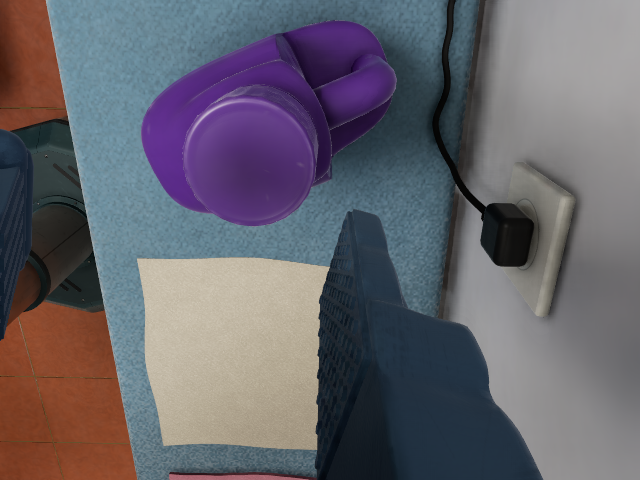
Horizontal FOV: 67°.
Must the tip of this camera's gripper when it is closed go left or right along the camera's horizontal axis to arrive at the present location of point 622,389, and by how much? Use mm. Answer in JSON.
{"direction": "right", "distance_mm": 147}

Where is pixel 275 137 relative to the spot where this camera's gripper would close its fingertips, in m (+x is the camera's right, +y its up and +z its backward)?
(-0.021, 0.047, -0.054)

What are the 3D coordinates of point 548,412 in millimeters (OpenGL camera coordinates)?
(150, -113, -317)

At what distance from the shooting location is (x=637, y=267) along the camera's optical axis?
230mm

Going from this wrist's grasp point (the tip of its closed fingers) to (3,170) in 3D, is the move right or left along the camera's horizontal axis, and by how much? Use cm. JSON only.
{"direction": "left", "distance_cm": 7.3}

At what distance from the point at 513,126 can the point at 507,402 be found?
22.0 centimetres

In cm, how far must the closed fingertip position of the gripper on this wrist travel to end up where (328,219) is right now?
37.6

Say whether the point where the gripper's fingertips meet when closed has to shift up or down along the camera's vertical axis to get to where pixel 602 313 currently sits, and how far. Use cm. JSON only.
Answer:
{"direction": "down", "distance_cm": 3.5}

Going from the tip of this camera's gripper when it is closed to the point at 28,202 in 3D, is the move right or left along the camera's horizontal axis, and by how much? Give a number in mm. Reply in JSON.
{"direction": "left", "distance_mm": 75}

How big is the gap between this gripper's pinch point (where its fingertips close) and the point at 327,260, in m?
0.395

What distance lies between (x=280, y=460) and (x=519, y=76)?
557mm

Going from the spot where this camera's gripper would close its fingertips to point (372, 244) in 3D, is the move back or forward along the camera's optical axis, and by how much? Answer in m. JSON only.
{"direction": "back", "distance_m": 0.027}

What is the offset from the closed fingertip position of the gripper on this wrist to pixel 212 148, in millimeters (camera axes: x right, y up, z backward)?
(-48, 43, -56)

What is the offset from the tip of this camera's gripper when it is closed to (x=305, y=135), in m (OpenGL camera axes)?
(-0.009, 0.047, -0.053)

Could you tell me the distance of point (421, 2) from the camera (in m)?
0.434

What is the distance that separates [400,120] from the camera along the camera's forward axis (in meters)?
0.476

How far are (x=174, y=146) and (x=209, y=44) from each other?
225mm

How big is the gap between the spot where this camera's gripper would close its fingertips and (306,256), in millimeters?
393

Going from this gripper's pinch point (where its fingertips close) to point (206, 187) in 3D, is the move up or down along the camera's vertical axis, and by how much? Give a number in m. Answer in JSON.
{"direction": "up", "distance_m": 0.027}

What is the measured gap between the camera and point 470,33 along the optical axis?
0.445 metres
